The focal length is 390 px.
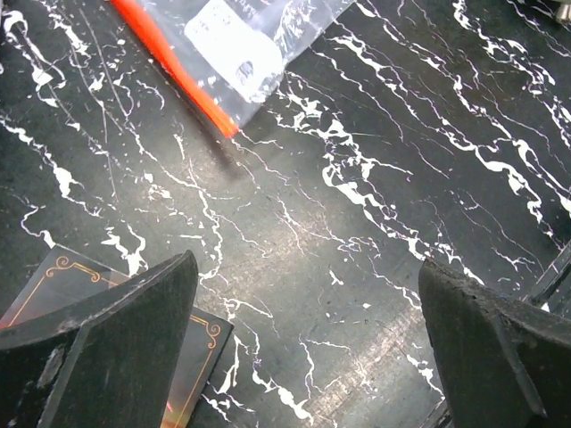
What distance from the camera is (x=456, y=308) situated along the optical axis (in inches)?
4.14

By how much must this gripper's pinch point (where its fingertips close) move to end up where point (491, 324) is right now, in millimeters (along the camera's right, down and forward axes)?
(39, 5, -65)

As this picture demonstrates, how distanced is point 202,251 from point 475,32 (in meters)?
0.418

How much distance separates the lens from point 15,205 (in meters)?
0.323

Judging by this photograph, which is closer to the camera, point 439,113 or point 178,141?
point 178,141

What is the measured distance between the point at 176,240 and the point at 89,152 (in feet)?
0.368

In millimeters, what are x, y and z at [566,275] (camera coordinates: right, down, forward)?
(276, 61, 357)

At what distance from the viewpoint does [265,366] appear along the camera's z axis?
0.983 ft

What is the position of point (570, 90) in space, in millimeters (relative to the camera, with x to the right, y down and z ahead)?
(347, -151, 444)

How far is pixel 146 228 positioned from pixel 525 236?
0.355m

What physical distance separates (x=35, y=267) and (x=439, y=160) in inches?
14.63

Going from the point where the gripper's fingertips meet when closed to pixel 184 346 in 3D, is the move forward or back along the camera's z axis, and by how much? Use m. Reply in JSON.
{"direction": "forward", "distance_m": 0.141}

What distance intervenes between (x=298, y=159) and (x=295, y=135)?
2.6cm

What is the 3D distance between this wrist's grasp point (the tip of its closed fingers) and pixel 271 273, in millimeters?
181

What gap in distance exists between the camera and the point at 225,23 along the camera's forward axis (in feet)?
1.326

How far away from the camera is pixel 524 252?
0.359 metres

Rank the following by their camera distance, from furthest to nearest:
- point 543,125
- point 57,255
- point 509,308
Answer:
point 543,125 → point 57,255 → point 509,308

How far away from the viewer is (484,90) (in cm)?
42.7

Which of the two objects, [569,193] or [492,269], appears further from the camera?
[569,193]

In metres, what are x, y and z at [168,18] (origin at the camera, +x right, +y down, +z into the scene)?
(-0.122, -0.204, 0.410)

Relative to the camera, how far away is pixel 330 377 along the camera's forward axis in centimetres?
30.1

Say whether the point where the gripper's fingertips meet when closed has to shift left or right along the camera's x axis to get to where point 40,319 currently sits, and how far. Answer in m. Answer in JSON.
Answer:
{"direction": "left", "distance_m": 0.063}

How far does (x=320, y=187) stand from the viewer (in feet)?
1.180

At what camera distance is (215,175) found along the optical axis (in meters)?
0.352

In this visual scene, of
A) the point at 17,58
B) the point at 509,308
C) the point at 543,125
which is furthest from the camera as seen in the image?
the point at 543,125

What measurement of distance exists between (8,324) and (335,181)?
0.900 ft

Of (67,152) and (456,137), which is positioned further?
(456,137)
